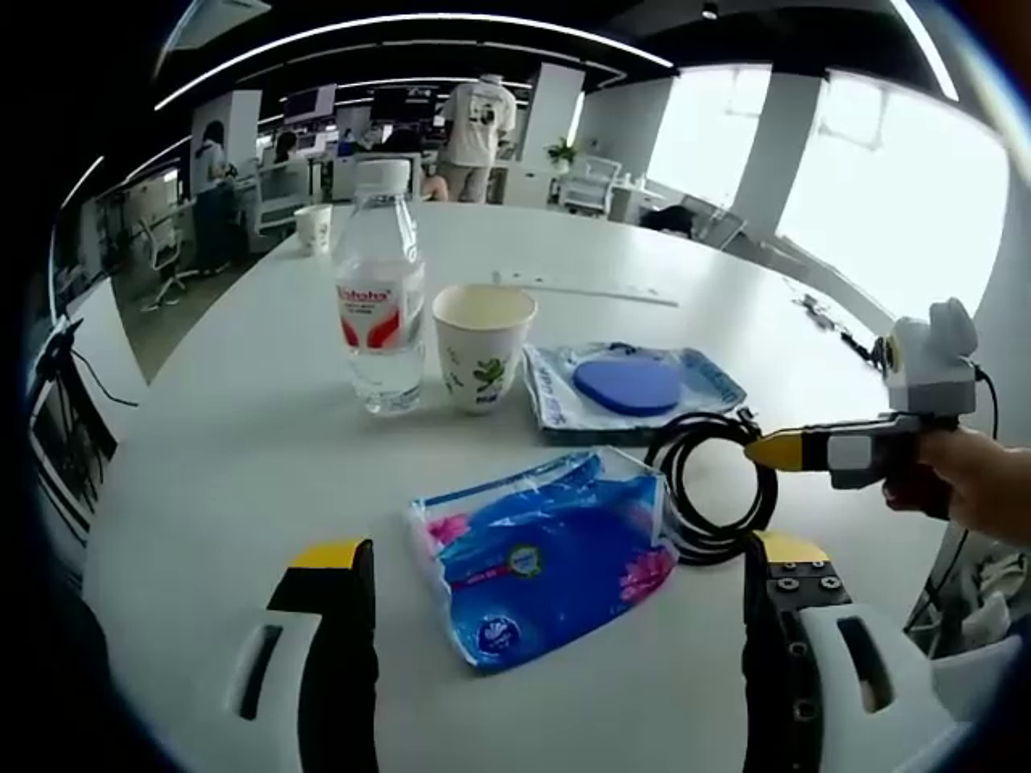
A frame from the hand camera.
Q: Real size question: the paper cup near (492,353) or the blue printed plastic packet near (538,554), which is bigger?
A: blue printed plastic packet
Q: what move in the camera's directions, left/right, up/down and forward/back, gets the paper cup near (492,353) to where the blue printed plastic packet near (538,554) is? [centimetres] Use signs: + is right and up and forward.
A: 3.1, -10.7, -5.6
